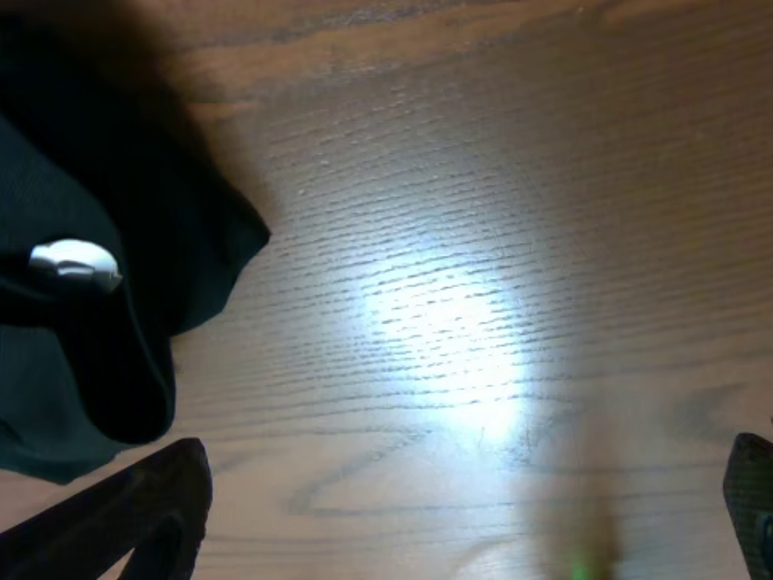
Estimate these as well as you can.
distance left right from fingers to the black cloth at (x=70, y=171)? 15.4 centimeters to the left
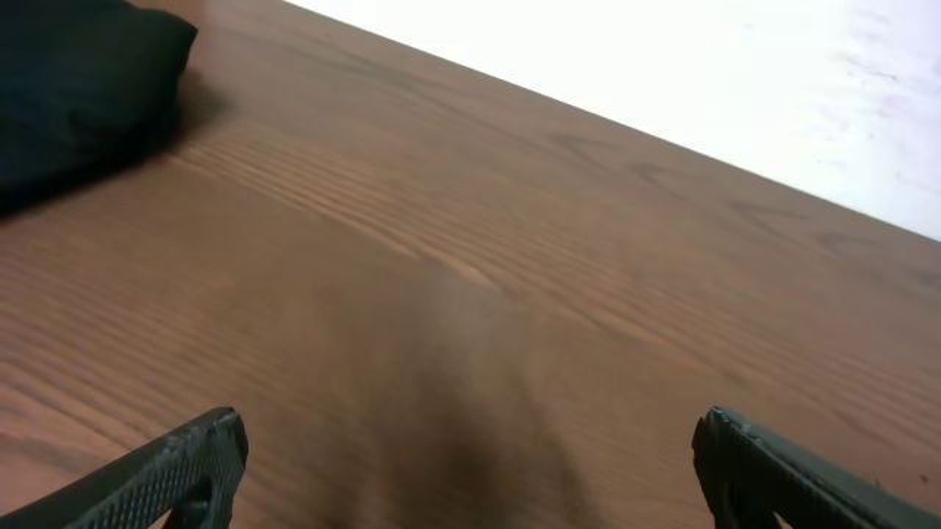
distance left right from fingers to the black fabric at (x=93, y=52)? 23.5 centimeters to the left
